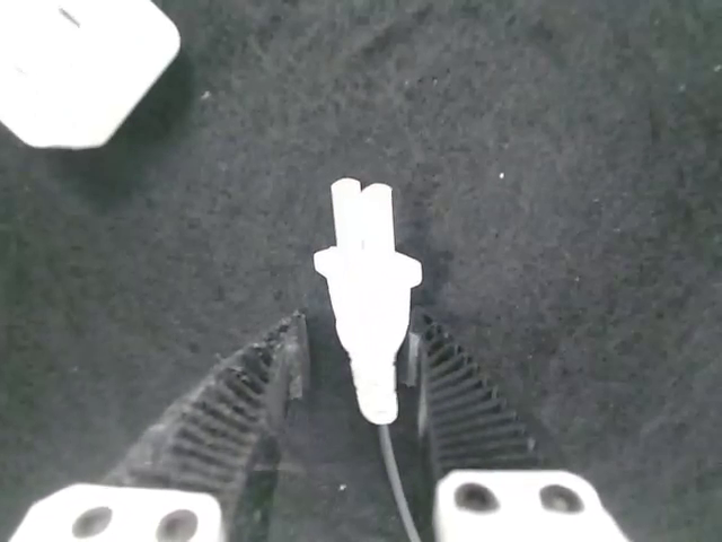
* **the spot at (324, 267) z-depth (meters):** 0.106
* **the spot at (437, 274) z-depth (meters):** 0.116
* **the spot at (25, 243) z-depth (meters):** 0.112
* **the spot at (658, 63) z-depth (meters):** 0.105
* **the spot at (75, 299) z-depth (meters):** 0.116
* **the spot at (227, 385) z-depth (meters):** 0.097
